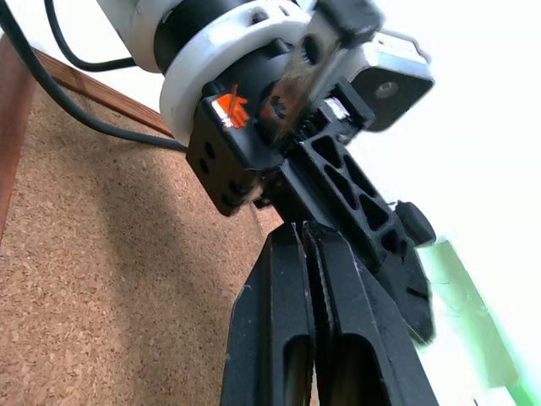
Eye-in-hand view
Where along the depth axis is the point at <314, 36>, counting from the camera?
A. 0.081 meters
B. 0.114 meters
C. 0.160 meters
A. 0.081 meters
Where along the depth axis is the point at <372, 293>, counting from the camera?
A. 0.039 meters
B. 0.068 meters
B. 0.068 meters
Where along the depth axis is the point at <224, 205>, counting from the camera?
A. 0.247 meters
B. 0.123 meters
B. 0.123 meters
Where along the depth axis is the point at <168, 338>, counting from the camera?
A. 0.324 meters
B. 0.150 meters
B. 0.150 meters
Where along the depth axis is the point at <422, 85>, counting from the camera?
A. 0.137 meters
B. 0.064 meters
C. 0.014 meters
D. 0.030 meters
A. 0.137 meters
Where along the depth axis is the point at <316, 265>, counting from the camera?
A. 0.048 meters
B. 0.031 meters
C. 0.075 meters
C. 0.075 meters
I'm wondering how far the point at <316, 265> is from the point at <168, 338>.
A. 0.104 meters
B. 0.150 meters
A. 0.104 meters
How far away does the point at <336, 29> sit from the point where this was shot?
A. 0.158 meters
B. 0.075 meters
B. 0.075 meters
